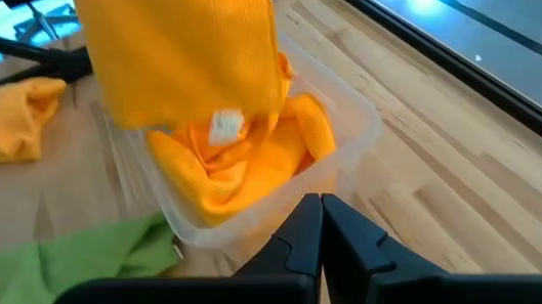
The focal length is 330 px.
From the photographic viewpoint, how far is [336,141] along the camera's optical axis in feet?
1.045

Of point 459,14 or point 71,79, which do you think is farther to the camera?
point 459,14

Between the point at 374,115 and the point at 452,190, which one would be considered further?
the point at 452,190

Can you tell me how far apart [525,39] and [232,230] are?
7.023 feet

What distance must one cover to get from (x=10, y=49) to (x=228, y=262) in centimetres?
51.8

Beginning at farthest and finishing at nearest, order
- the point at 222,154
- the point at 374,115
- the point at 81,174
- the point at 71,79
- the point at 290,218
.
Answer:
the point at 71,79 > the point at 81,174 > the point at 222,154 > the point at 374,115 > the point at 290,218

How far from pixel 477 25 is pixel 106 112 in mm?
2060

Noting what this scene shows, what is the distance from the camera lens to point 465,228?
0.347m

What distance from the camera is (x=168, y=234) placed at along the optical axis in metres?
0.385

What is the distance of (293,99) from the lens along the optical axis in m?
0.332

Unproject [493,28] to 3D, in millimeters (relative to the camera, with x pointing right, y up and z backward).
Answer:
(1267, 707, -1798)

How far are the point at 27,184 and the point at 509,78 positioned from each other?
190.8cm

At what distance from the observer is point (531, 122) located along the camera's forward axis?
40.1 centimetres

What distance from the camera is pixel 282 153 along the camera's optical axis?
31.1 centimetres

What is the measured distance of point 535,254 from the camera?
0.318 metres

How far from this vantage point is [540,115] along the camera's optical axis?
396 mm

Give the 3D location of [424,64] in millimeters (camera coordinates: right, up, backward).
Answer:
(241, 136, -505)

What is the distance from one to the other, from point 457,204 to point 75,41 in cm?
78.7

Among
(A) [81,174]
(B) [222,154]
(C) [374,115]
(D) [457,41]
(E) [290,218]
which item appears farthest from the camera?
(D) [457,41]

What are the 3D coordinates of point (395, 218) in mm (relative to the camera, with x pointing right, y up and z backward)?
(142, -76, -369)

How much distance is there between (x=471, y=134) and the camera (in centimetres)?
41.5

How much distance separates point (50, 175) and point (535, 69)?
6.584ft

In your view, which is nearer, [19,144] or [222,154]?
[222,154]
